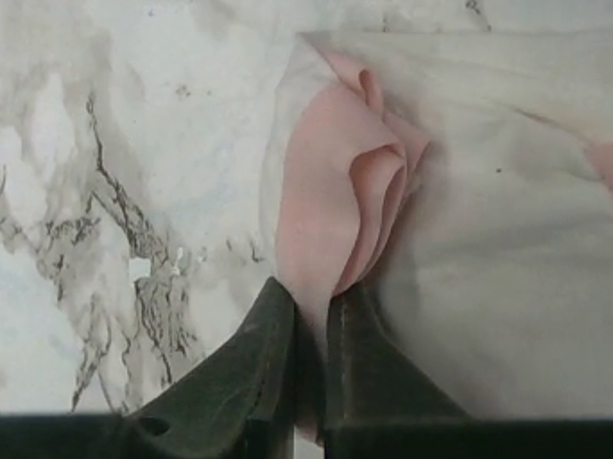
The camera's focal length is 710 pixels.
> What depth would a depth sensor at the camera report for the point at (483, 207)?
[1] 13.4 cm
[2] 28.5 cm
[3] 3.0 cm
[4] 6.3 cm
1
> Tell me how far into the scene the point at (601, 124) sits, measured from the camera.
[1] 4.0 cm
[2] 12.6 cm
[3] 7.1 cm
2
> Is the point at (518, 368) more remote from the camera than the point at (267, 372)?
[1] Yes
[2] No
1
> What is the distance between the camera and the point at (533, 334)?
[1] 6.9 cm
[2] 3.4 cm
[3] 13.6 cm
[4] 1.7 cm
3
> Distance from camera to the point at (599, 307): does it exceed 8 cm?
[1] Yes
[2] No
1
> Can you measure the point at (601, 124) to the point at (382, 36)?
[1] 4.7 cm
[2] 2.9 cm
1
